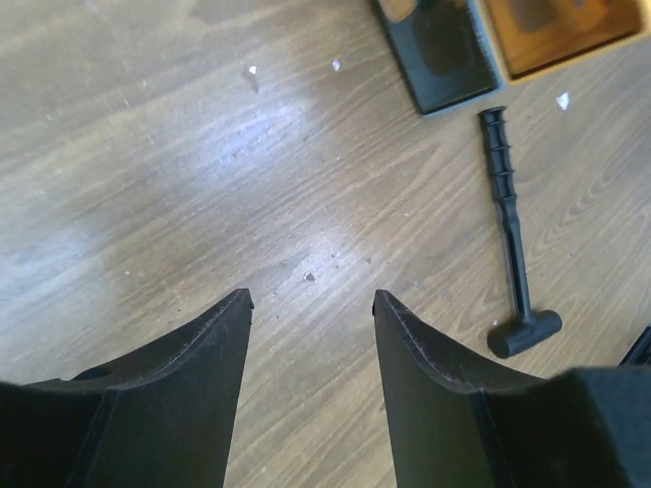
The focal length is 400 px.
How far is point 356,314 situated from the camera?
27.7cm

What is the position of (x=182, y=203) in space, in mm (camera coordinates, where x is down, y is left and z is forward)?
(-25, 81, 222)

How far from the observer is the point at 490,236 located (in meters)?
0.334

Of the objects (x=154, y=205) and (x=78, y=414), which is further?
(x=154, y=205)

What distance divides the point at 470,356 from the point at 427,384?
0.020 m

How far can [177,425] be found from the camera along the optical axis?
0.077 meters

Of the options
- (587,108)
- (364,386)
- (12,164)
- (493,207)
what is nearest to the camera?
(12,164)

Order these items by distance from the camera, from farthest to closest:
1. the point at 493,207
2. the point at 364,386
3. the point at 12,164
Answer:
the point at 493,207
the point at 364,386
the point at 12,164

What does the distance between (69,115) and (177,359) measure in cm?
17.4

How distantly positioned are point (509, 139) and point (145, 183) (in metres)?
0.289

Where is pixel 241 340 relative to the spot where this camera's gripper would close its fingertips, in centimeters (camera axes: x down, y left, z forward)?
(1.1, 2.2, -1.9)

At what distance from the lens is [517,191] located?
13.65 inches

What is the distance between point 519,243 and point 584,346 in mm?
163

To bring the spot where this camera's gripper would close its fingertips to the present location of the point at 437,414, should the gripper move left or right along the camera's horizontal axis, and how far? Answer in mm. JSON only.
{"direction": "right", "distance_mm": 24}

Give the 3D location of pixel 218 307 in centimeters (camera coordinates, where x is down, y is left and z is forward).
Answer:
(1.8, 3.4, 12.3)

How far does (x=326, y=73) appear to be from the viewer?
0.850ft

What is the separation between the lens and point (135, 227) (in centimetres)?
21.2

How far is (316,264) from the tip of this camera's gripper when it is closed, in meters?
0.113

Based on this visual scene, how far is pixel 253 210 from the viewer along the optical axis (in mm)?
241

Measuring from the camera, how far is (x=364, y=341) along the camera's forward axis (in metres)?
0.281

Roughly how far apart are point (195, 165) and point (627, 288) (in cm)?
46.4

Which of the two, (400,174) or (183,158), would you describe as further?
(400,174)

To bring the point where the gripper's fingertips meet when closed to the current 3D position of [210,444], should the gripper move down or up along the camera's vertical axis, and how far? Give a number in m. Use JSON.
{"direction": "down", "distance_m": 0.029}

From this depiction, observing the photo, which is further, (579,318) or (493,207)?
(579,318)

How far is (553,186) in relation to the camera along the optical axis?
0.370 m

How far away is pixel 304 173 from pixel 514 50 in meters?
0.139

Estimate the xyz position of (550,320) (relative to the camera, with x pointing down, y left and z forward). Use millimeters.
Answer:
(62, -193, 343)
